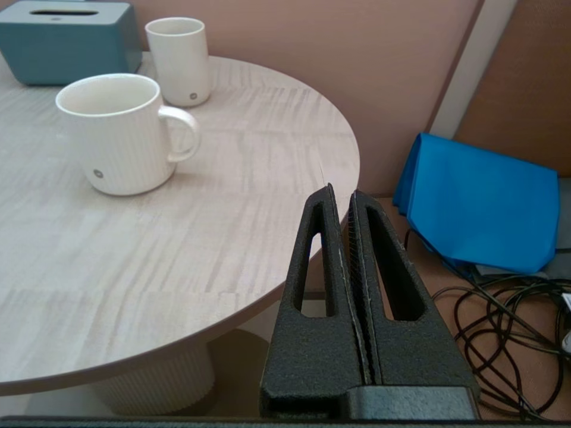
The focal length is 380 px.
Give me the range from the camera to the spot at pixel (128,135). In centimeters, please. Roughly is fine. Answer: about 37 centimeters
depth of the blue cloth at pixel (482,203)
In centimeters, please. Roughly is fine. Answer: about 71 centimeters
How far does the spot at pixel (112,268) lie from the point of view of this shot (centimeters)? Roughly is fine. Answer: about 34 centimeters
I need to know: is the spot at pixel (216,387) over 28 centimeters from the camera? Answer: yes
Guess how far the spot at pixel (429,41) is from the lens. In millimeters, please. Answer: about 707 millimeters
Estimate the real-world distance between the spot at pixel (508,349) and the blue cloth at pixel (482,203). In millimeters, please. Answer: about 270 millimeters
